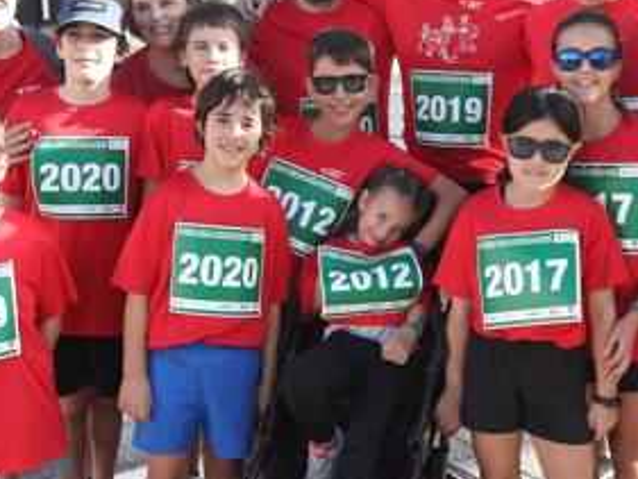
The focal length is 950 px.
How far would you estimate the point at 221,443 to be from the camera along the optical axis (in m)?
2.96

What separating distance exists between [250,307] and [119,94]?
0.90 m

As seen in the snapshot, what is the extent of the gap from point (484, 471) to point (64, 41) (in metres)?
1.89

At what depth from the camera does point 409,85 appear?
3.57 meters

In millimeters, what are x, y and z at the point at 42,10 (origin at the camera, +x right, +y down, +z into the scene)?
(-1711, -1429, 6173)

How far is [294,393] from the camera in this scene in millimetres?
2901

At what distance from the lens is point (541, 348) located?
267 cm

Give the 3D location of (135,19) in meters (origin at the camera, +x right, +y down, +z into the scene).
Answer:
(-0.66, -0.80, 3.57)

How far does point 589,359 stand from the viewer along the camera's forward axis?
276 centimetres

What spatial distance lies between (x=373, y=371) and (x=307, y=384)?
22 cm

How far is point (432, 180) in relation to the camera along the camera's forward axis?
3.17 metres

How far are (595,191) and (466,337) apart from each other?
0.58m

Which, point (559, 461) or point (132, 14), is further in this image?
point (132, 14)

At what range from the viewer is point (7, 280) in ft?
9.40

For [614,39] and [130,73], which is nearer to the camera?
[614,39]

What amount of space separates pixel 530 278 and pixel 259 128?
0.93 meters

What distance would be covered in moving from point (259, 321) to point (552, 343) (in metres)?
0.90

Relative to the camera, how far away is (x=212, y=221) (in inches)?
114

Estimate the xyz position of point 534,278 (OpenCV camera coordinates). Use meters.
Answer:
(0.60, 0.11, 2.63)

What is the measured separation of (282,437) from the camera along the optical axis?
119 inches
